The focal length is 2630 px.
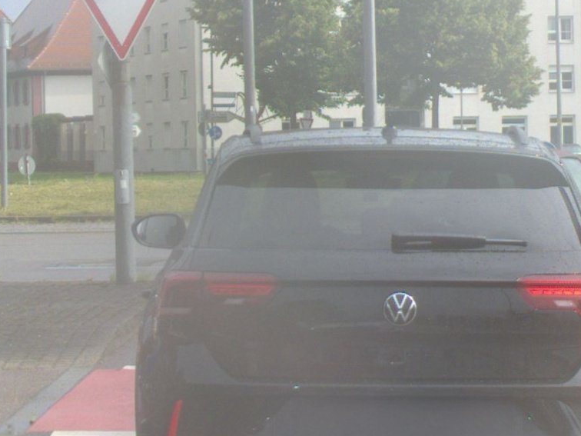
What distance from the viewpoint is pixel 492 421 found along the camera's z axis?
8280 mm

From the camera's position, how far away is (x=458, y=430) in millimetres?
8410

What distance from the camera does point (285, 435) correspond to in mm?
8364

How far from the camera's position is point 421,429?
8454 mm

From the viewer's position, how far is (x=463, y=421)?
8371 millimetres

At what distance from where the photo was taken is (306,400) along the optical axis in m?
8.47

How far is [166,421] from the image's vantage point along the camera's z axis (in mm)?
8423
